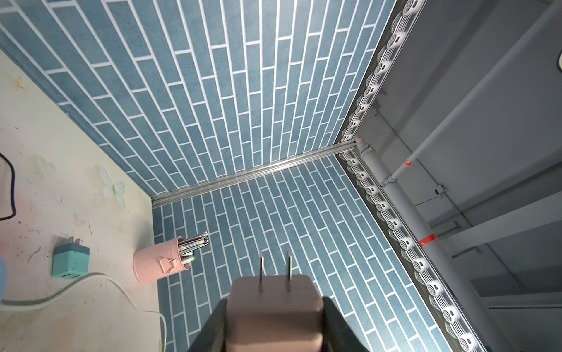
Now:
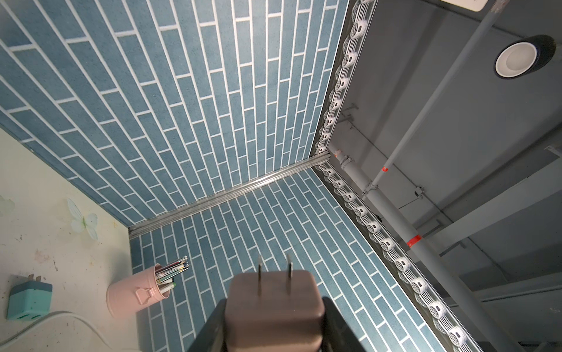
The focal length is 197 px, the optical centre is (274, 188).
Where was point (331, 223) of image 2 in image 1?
[350, 214]
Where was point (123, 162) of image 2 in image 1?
[151, 133]
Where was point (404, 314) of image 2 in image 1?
[415, 314]
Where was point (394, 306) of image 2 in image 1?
[407, 305]
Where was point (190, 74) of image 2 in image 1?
[225, 45]
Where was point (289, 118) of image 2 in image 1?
[321, 101]
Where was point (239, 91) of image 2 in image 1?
[273, 67]
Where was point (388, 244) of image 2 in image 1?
[407, 243]
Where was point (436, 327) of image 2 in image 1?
[447, 331]
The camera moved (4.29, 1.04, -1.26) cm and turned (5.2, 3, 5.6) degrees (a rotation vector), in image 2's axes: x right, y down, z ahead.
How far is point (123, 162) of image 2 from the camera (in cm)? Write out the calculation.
Match in image 1: (151, 133)
Lens distortion: small
Corrected for the turn = (151, 133) rotated by (-5.2, -3, -5.6) degrees = (135, 163)
Shift in x = 135 - 123 = 12 px
Pixels from centre = 135 - 274 = -139 px
Depth = (focal length × move right - pixels from centre × move ahead) / shift = (197 × 4.29 - (-139) × (-1.26)) / 12 = (845.13 - 175.14) / 12 = 669.99 / 12 = 55.8 cm
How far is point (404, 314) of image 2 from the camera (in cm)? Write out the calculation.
Match in image 1: (415, 314)
Lens distortion: small, but non-square pixels can throw off triangulation
Depth by eye ≈ 64.5 cm
